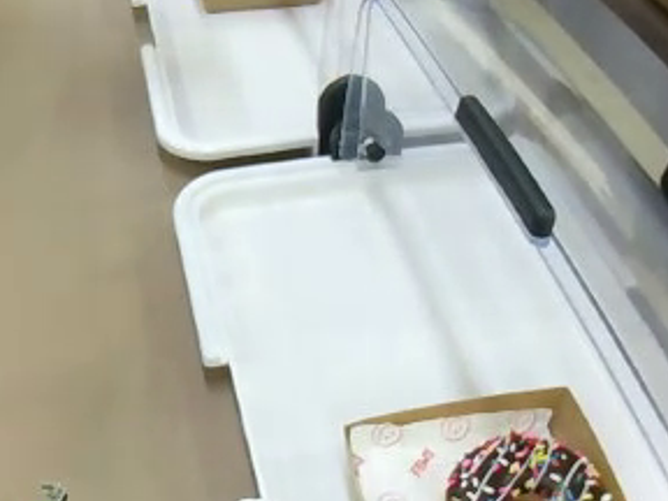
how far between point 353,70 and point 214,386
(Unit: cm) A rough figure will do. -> 25 cm
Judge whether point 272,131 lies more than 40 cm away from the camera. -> yes
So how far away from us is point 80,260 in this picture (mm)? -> 596 mm
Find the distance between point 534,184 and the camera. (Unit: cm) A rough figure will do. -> 36 cm
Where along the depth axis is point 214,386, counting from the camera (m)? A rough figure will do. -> 0.52 m
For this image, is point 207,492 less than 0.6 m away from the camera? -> yes
